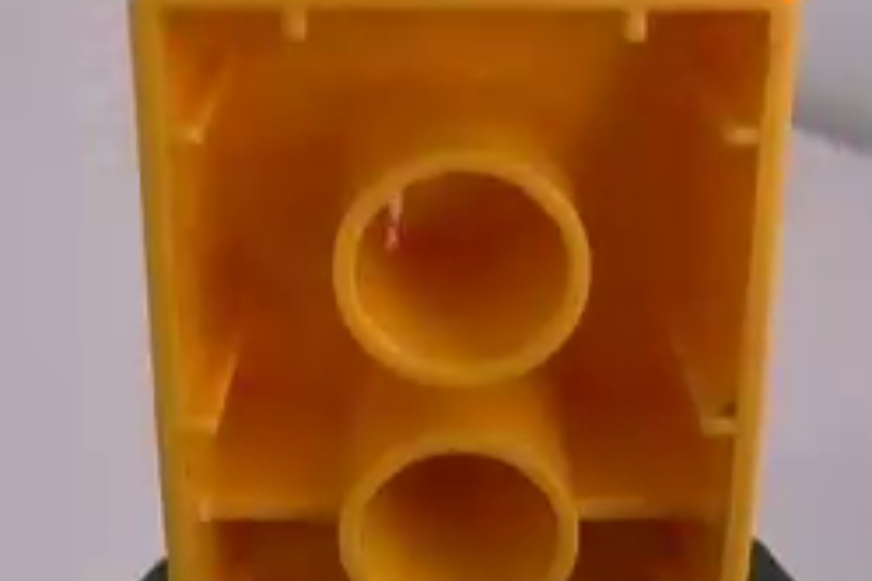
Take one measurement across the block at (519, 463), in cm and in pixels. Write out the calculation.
Real size: about 3.1 cm
Edge pixels: (162, 463), (758, 463)
Apparent size = 758 - 162 = 596 px
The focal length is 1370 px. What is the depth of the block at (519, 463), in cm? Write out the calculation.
Depth = focal length * real size / apparent size = 1370 * 3.1 / 596 = 7.1 cm
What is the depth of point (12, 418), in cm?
35.2
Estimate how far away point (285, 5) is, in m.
0.069
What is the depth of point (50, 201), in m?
0.390
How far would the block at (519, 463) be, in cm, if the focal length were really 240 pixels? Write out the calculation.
Depth = focal length * real size / apparent size = 240 * 3.1 / 596 = 1.2 cm
